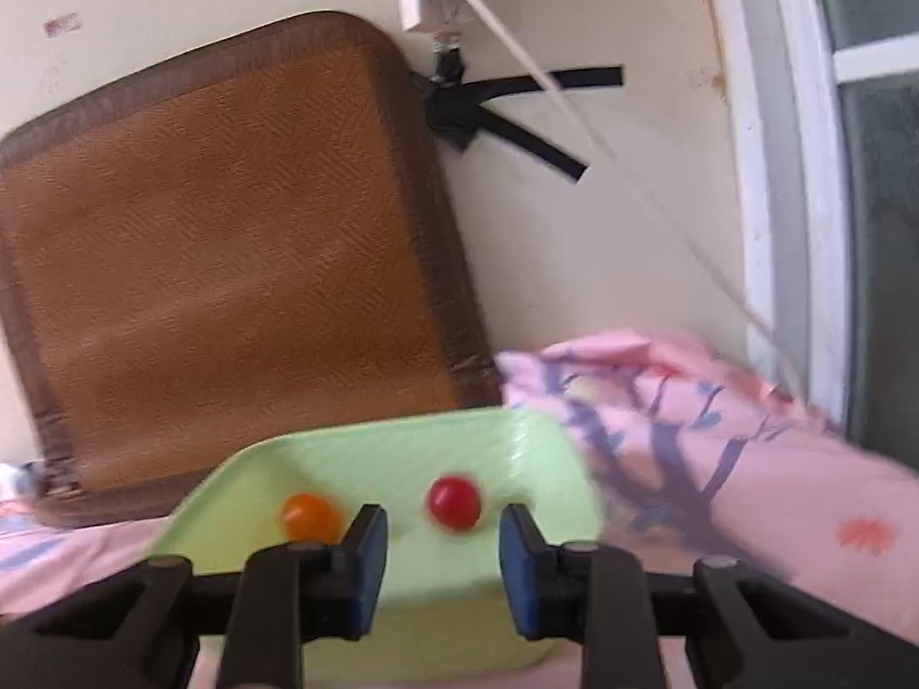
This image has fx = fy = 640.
Question: Which half of the photo could be discarded by mistake without losing the orange tomato near (310, 516), left or right?
(A) right (B) left
Answer: A

Question: Poking the orange tomato near (310, 516) so it drifts toward the red tomato near (452, 501): right or left side, as the camera sees it?
(A) right (B) left
Answer: B

